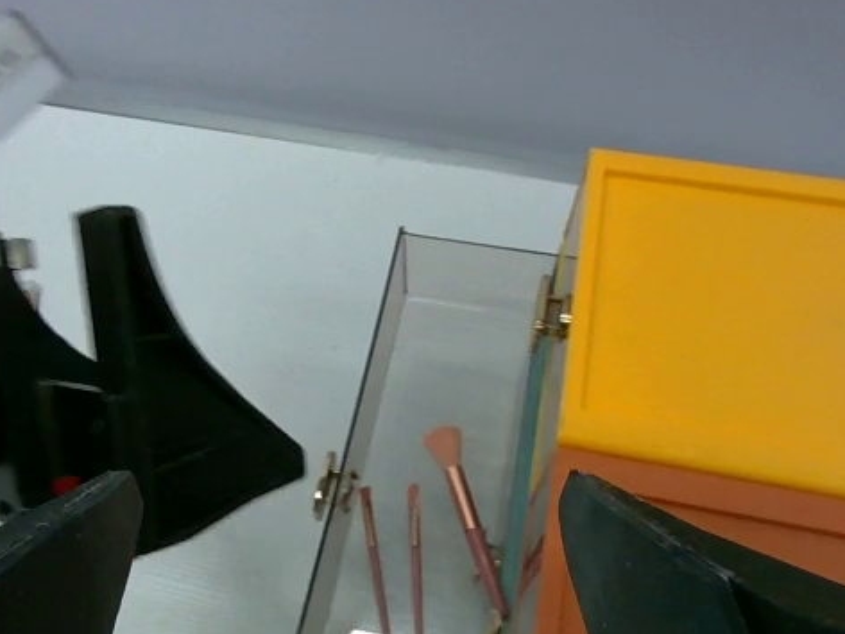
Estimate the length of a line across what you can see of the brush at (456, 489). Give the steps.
Real span: about 9.6 cm
Opposite edges: (439, 427), (483, 585)
Span in pixels = sqrt((483 - 439)^2 + (585 - 427)^2) = 164 px
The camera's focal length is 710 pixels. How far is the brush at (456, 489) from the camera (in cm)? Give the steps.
Distance = focal length * real span / span in pixels = 710 * 9.6 / 164 = 41.6 cm
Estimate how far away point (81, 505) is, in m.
0.120
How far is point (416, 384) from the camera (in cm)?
55.6
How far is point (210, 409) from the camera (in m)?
0.233
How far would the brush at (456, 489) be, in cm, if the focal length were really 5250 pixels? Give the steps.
Distance = focal length * real span / span in pixels = 5250 * 9.6 / 164 = 307.3 cm
